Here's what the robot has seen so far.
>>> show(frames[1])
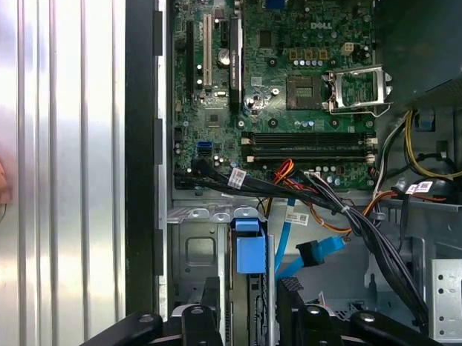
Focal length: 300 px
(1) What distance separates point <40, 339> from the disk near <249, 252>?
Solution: 33.0 centimeters.
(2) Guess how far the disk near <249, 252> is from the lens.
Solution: 21.3 centimeters.
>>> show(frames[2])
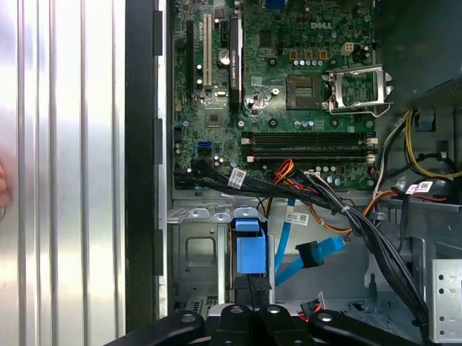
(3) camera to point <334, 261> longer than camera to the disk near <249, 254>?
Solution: Yes.
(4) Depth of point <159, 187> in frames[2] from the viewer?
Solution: 20.2 centimeters.
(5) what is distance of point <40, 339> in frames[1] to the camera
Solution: 36.2 centimeters.
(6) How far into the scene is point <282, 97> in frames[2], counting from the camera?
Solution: 35.8 centimeters.
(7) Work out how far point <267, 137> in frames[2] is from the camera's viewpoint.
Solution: 34.8 centimeters.
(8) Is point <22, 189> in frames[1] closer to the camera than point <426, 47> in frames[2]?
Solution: No.
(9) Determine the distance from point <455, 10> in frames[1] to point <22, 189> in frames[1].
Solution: 49.2 centimeters.
